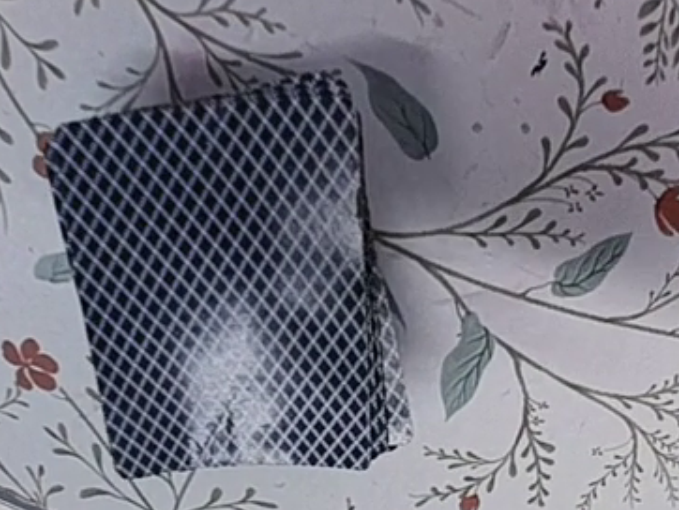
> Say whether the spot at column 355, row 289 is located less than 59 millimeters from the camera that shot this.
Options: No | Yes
No
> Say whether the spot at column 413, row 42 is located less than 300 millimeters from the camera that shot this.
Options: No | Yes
Yes
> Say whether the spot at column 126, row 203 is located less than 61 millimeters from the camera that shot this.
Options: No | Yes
No
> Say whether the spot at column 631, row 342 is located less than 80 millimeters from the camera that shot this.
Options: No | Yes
No
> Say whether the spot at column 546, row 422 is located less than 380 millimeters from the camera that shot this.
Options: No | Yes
Yes
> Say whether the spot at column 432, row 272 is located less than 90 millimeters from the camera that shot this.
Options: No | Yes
No
